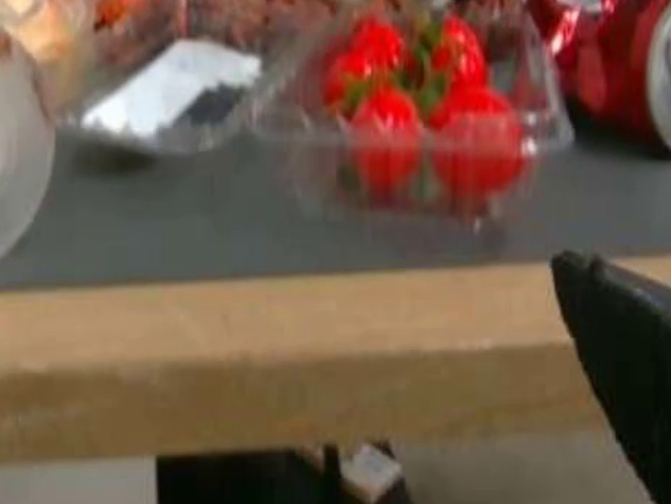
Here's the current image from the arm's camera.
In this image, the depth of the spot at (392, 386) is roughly 183 millimetres.
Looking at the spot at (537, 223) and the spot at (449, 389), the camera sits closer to the spot at (449, 389).
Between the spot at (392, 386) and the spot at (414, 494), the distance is 1186 millimetres.
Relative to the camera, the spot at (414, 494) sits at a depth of 1324 millimetres.
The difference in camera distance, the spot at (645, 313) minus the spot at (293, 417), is -78 millimetres.
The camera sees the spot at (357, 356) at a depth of 179 millimetres.
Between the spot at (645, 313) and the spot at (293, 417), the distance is 96 millimetres.
